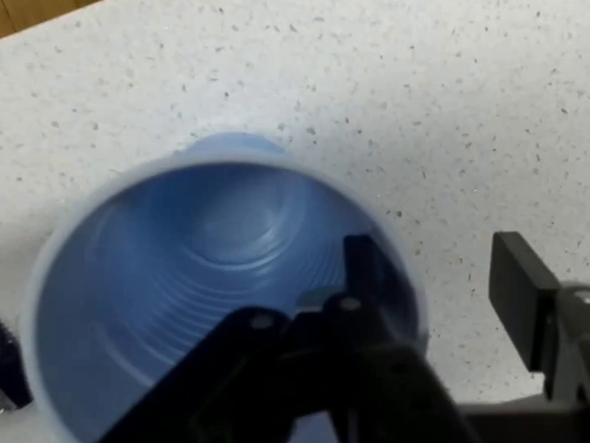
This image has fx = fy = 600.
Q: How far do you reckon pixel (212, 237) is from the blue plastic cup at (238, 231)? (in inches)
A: Straight line: 0.4 in.
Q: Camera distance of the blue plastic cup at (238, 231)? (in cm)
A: Somewhere near 24.6 cm.
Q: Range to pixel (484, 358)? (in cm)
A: Around 27.6 cm.
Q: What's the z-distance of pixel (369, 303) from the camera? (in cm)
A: Somewhere near 12.5 cm.
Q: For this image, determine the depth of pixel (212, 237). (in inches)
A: 9.6 in, roughly.
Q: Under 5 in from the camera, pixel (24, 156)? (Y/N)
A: N
